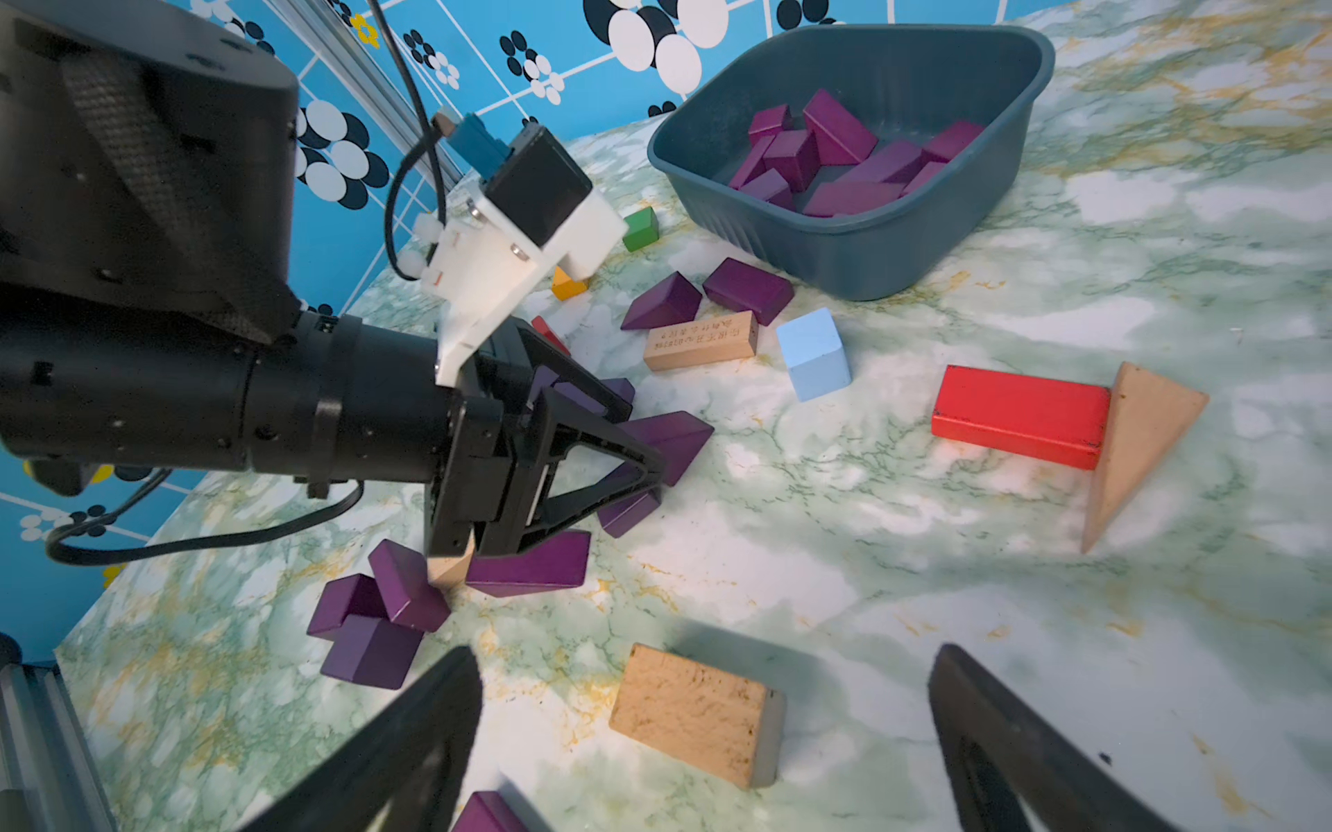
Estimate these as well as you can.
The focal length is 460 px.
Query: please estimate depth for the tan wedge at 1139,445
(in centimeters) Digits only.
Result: 16.0
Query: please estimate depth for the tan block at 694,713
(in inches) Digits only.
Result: 6.6
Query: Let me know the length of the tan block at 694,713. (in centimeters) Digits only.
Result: 6.3
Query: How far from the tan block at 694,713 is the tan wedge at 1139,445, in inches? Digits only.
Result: 7.0
